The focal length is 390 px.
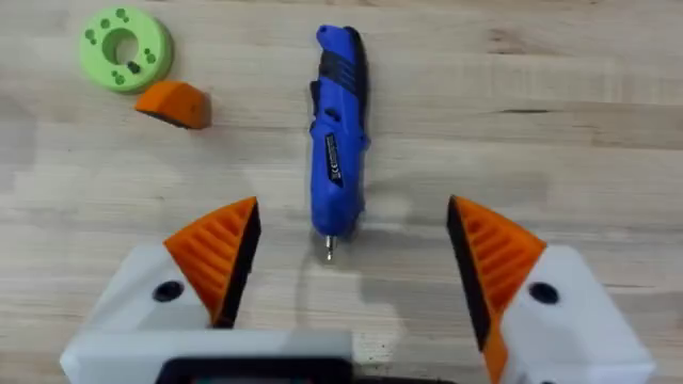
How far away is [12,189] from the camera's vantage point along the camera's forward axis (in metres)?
0.418

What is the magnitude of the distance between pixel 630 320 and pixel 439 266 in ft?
0.639

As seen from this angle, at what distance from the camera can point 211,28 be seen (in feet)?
1.356

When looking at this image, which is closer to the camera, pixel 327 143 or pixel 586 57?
pixel 327 143

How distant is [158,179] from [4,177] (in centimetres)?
16.8

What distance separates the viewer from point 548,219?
0.393 meters

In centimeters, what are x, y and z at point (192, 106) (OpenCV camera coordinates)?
(-14.9, -7.7, 37.8)

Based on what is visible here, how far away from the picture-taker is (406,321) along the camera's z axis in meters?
0.396

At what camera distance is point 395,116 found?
15.86 inches

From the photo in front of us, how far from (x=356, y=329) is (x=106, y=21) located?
406 millimetres

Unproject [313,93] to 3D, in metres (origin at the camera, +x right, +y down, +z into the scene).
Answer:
(-0.033, -0.091, 0.383)

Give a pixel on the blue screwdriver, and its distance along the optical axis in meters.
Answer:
[338, 132], 0.364 meters

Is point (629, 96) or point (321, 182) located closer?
point (321, 182)

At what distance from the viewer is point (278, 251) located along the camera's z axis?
0.404 metres

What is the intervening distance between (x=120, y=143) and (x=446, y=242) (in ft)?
1.172

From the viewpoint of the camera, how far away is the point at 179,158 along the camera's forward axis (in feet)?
1.348

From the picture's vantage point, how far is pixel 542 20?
1.309ft
